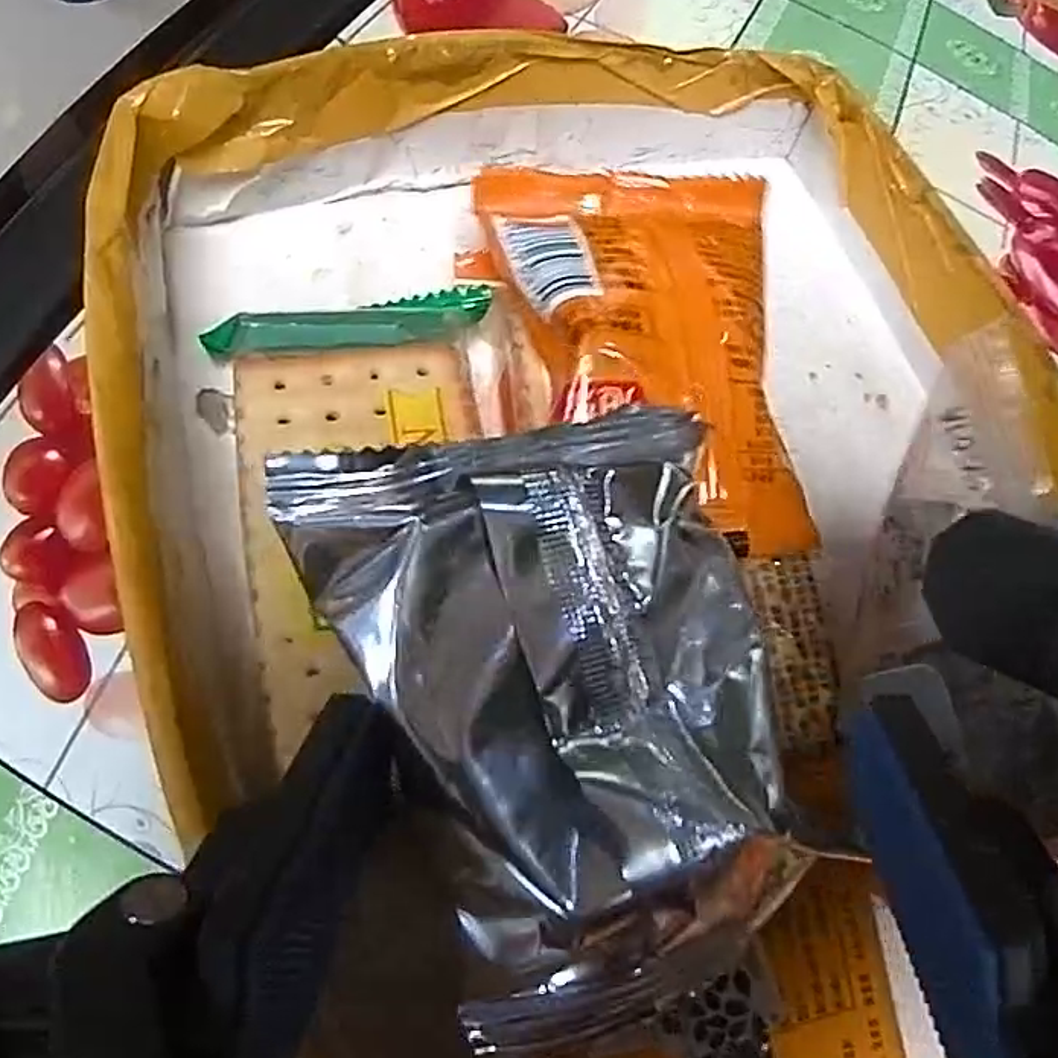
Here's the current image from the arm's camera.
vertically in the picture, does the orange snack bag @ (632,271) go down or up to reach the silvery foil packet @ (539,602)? Down
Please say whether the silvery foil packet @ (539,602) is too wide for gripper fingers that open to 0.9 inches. Yes
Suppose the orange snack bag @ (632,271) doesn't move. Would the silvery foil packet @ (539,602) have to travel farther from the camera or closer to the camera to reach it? Farther
